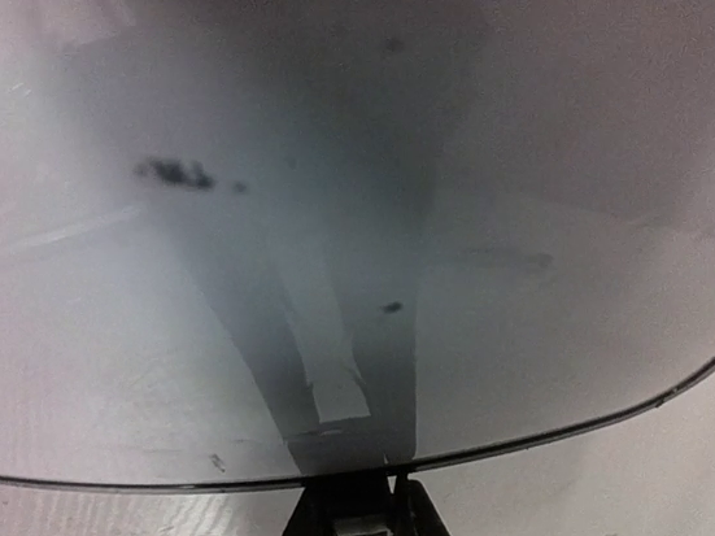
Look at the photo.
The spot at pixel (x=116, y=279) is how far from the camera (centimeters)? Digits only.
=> 6.1
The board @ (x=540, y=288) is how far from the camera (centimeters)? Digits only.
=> 7.0
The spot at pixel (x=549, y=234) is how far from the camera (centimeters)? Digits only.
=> 6.2
